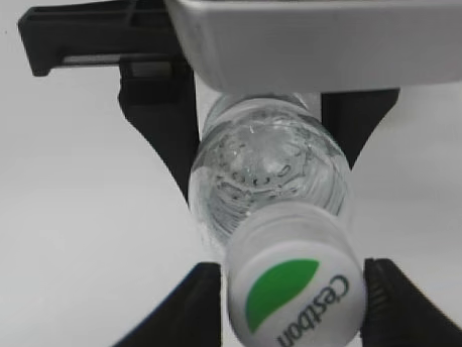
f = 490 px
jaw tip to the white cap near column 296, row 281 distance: 1.9 cm
